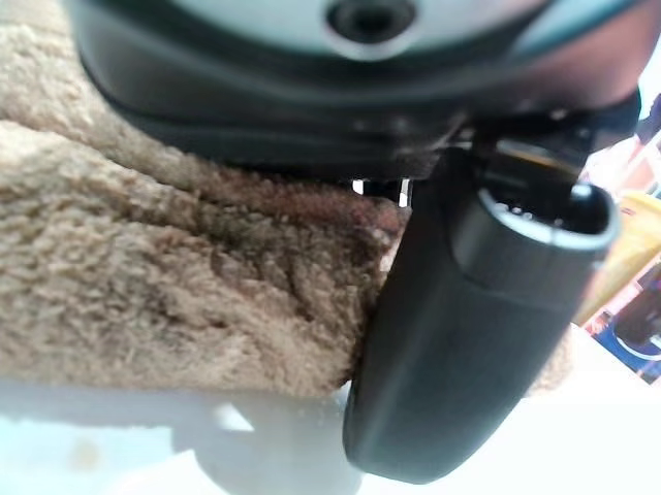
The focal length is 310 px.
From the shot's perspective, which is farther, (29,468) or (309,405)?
(309,405)

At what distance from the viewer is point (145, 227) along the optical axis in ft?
0.210

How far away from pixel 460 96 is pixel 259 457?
0.285 feet

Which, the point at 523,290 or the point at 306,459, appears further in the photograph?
the point at 306,459

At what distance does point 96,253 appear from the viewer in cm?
6.0

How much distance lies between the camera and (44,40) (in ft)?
0.199

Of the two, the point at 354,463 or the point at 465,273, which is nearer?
the point at 465,273

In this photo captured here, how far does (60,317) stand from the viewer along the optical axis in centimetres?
5.9

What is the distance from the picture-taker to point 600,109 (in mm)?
54

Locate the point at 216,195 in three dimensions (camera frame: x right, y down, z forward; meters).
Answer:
(-0.029, -0.014, 0.071)

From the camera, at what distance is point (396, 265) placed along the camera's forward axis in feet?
0.214

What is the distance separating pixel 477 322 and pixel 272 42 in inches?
2.15

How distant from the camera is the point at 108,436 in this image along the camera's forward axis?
64 mm

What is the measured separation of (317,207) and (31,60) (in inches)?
2.52

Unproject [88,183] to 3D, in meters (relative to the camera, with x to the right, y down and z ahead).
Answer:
(-0.051, -0.015, 0.061)

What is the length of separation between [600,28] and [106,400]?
0.363 ft

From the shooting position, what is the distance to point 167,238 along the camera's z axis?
6.4 cm
